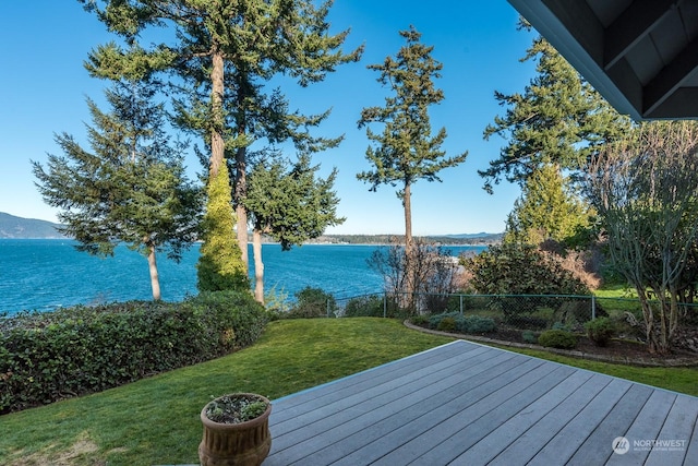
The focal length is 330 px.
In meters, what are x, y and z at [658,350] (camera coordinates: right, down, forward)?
(4.97, 1.89, 5.28)

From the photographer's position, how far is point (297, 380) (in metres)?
4.37

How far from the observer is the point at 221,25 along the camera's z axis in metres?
9.34

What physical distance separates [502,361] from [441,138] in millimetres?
13785

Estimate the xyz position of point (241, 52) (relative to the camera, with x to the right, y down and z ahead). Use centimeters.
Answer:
(-327, -548, 998)

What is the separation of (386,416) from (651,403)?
217 cm

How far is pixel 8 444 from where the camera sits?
2.83 metres

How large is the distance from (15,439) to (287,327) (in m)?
5.64

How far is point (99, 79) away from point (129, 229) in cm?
518

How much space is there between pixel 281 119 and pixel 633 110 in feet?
40.7

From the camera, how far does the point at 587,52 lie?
1.26 meters

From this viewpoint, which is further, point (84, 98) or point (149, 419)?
point (84, 98)

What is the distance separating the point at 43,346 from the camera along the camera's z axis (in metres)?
3.95

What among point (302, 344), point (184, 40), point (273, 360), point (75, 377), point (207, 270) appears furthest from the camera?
point (184, 40)

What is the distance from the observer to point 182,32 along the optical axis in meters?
11.1

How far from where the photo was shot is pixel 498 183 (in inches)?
711

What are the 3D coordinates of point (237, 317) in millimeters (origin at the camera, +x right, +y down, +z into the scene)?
(-2266, 1702, 6652)

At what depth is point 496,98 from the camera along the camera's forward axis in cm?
1727

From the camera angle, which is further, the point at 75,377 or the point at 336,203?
the point at 336,203

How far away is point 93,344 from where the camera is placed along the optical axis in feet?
14.3

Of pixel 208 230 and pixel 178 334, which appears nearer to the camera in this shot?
pixel 178 334

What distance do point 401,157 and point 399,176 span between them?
35.1 inches

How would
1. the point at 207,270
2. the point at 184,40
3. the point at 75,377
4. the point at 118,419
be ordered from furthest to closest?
1. the point at 184,40
2. the point at 207,270
3. the point at 75,377
4. the point at 118,419
